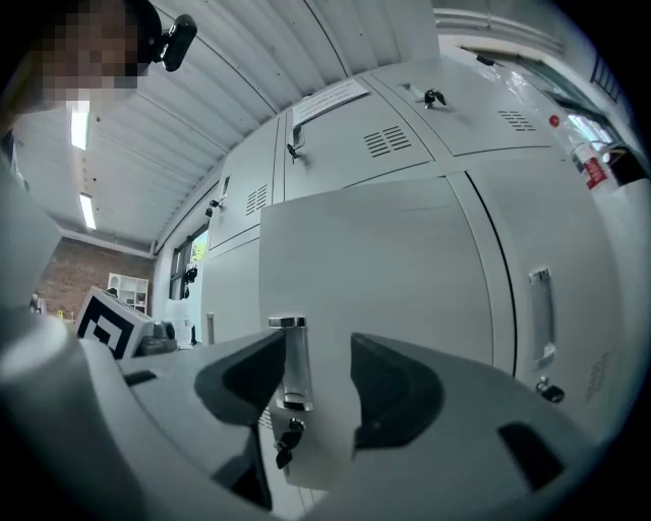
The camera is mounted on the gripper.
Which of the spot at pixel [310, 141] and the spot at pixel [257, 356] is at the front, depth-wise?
The spot at pixel [257, 356]

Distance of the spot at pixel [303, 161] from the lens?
11.1 in

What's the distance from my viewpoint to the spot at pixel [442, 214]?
5.9 in

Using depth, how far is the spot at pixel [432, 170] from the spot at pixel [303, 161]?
9.2 in

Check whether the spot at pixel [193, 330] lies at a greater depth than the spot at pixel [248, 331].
Yes

